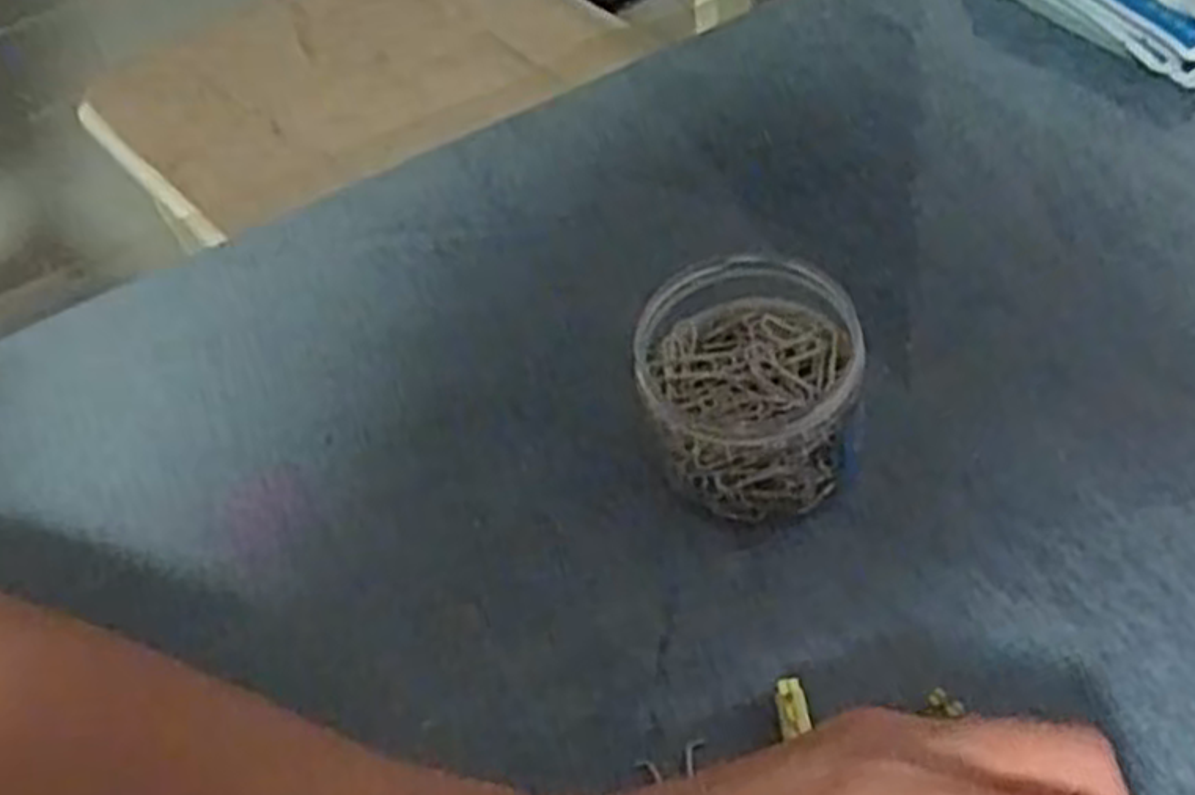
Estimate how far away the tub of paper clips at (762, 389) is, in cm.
37.4
